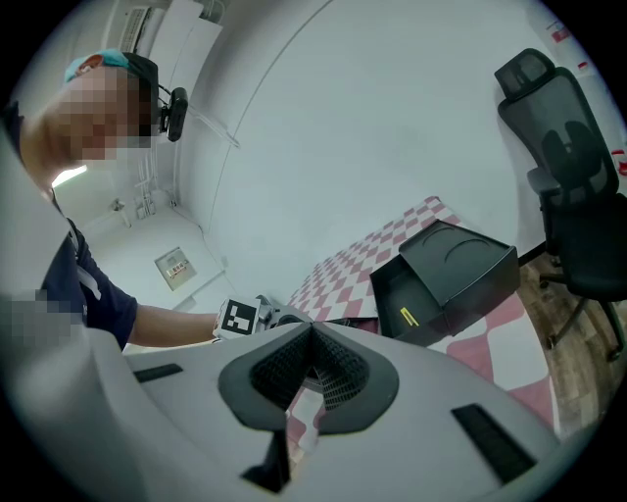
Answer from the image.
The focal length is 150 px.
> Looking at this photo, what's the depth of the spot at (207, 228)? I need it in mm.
2069 mm
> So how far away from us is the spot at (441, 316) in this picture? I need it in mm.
159 mm
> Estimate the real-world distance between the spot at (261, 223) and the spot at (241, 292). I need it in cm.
154.6 cm
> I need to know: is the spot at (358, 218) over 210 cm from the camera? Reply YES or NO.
NO
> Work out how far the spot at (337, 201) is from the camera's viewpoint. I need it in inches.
37.3 in
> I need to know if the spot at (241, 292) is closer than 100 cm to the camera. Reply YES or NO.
NO
